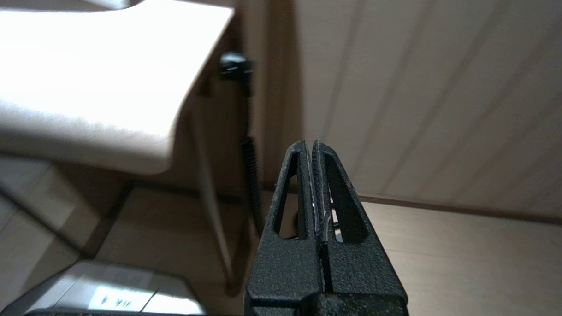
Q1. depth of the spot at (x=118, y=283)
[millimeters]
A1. roughly 642 mm

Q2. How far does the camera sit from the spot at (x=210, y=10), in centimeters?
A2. roughly 37.6 cm

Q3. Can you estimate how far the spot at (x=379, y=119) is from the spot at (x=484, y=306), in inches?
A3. roughly 30.4 in

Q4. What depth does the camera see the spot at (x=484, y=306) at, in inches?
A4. roughly 37.0 in

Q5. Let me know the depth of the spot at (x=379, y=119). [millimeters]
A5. roughly 645 mm

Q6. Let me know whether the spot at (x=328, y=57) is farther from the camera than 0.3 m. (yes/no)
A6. yes

